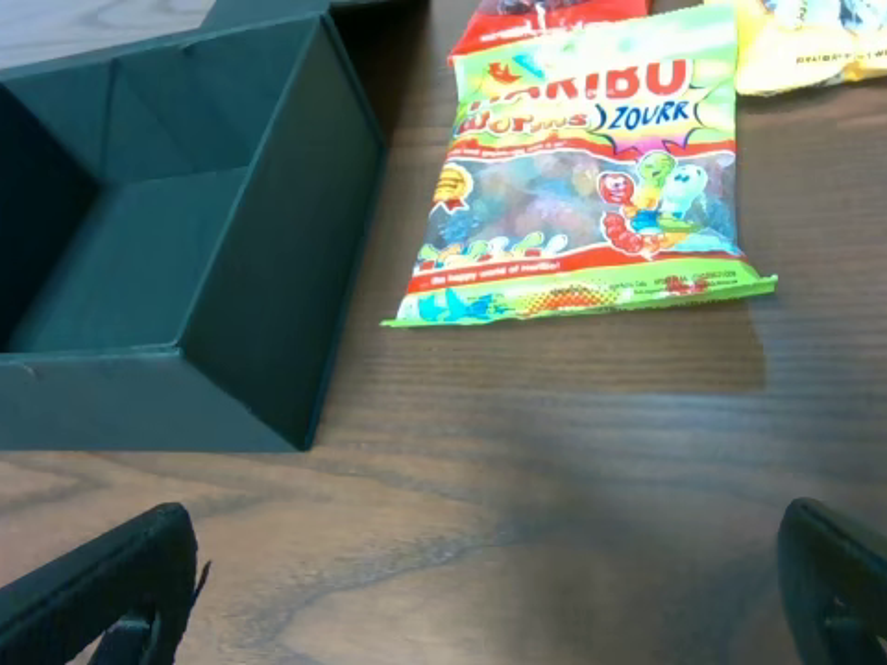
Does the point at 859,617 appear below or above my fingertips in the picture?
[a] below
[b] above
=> a
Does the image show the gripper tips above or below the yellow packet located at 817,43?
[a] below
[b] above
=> a
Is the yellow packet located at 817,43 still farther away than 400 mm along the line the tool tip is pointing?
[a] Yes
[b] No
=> b
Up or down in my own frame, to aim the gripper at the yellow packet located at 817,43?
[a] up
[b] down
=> a
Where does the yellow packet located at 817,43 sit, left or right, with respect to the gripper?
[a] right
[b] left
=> a
